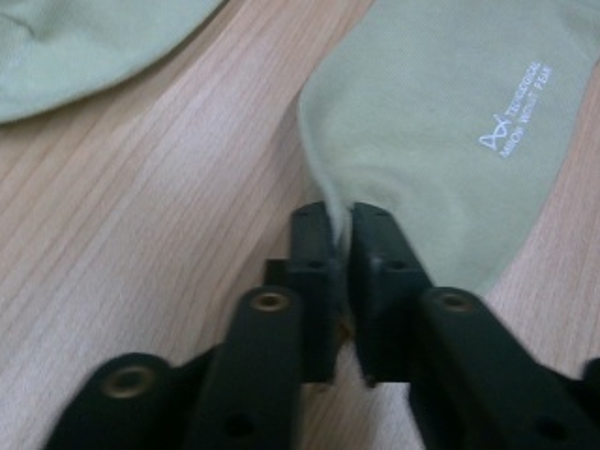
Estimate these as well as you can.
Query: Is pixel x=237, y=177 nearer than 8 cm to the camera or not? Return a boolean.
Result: false
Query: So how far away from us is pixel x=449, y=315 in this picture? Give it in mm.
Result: around 67 mm
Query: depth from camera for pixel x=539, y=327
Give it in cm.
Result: around 11.1 cm
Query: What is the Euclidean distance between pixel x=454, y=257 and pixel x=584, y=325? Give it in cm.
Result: around 4.7 cm
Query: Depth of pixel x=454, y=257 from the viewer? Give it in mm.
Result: around 100 mm
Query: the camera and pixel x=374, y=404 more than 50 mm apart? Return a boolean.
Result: true
